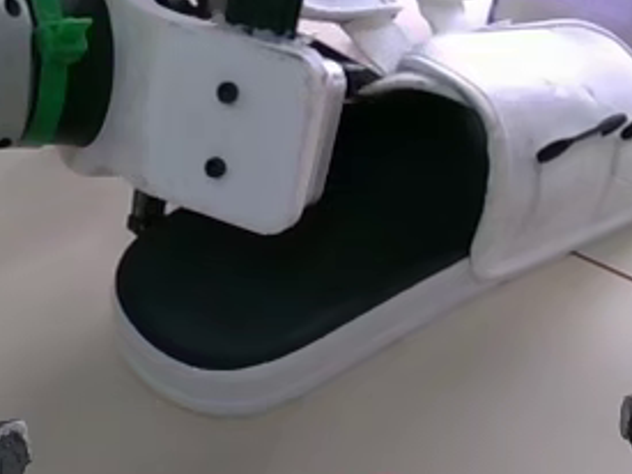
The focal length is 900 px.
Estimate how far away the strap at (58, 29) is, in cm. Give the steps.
Real size ≈ 1.5 cm
Edges: (32, 31), (91, 27)
Size in the image = sqrt((91 - 32)^2 + (31 - 27)^2) = 59 px
Depth = focal length * real size / size in the image = 900 * 1.5 / 59 = 22.9 cm
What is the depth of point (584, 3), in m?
0.402
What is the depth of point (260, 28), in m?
0.230
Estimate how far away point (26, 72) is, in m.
0.229
